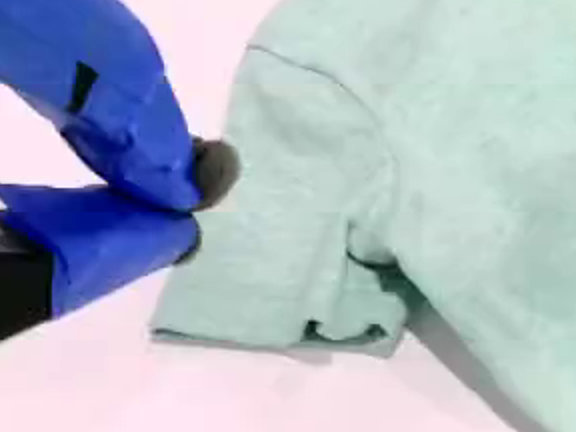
- How far from the camera would you say the spot at pixel column 235, row 303 is?
- roughly 8.8 inches
- For the spot at pixel column 273, row 215 and the spot at pixel column 517, row 213, whose distance to the camera is larger?
- the spot at pixel column 273, row 215
- Tell me if the spot at pixel column 457, row 269 is beyond 4.1 inches from the camera. (yes/no)
- yes
